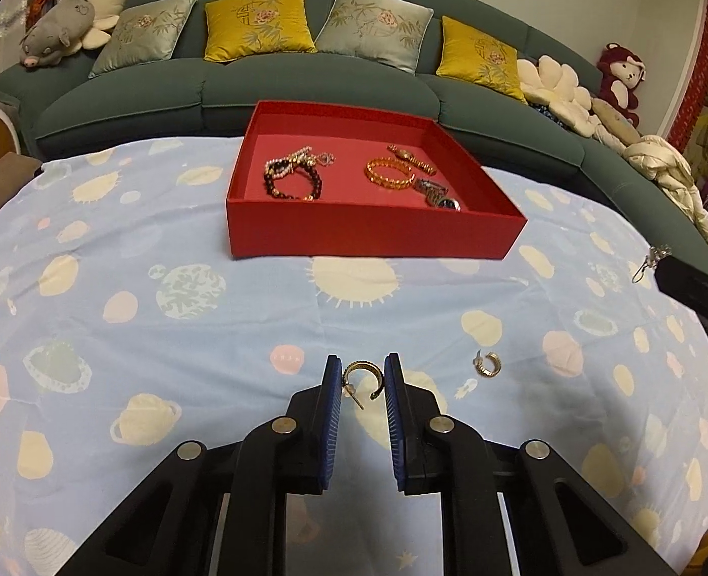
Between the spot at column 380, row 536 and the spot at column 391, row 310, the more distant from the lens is the spot at column 391, row 310.
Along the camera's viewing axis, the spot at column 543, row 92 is 1057 mm out.
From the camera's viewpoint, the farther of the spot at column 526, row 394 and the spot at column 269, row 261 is the spot at column 269, row 261.
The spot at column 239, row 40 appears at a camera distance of 805 mm.
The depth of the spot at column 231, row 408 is 148 mm.
